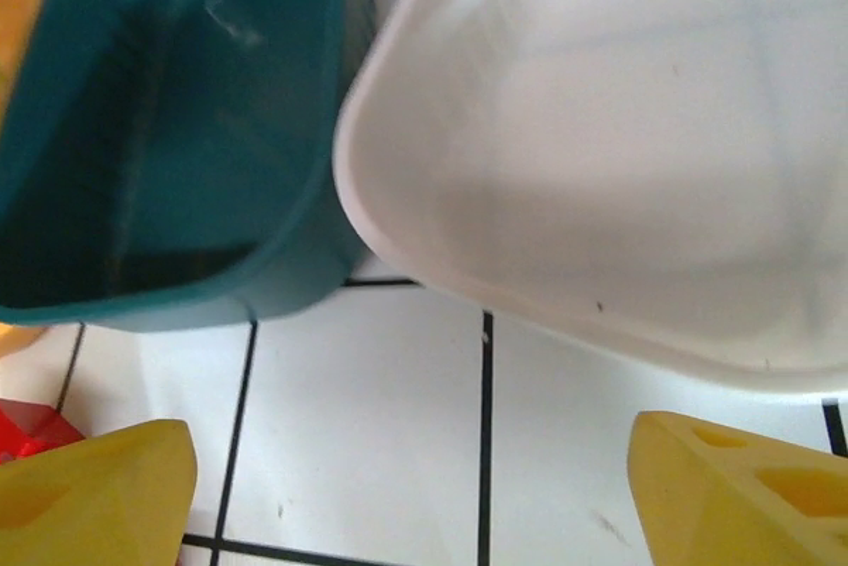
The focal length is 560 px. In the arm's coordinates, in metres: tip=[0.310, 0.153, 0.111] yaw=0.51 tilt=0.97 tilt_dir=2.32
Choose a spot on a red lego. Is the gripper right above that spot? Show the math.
Red lego: at (9, 432)
Going straight down, the gripper lands at: (514, 477)
Gap right in the image ≈ -0.192 m
Gap up in the image ≈ 0.021 m
Image right, in the arm's axes = (cos(yaw), sin(yaw)) = (cos(0.51), sin(0.51)) = (0.873, 0.488)
Image up, in the arm's axes = (-sin(yaw), cos(yaw)) = (-0.488, 0.873)
Move = gap right · image right + gap up · image up = -0.192 · (0.873, 0.488) + 0.021 · (-0.488, 0.873) = (-0.178, -0.075) m
Goal = tip + move = (0.310, 0.153) + (-0.178, -0.075) = (0.132, 0.078) m
Distance to move = √((-0.178)² + (-0.075)²) = 0.193 m
Lined up (within 0.02 m)? 0.193 ≥ 0.02, so no
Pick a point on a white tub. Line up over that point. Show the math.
White tub: at (607, 134)
Going straight down, the gripper lands at: (514, 477)
Gap right in the image ≈ 0.050 m
Gap up in the image ≈ 0.118 m
Image right, in the arm's axes = (cos(yaw), sin(yaw)) = (cos(0.51), sin(0.51)) = (0.873, 0.488)
Image up, in the arm's axes = (-sin(yaw), cos(yaw)) = (-0.488, 0.873)
Move = gap right · image right + gap up · image up = 0.050 · (0.873, 0.488) + 0.118 · (-0.488, 0.873) = (-0.014, 0.127) m
Goal = tip + move = (0.310, 0.153) + (-0.014, 0.127) = (0.296, 0.280) m
Distance to move = √((-0.014)² + 0.127²) = 0.128 m
Lined up before moving (within 0.02 m)? 0.128 ≥ 0.02, so no
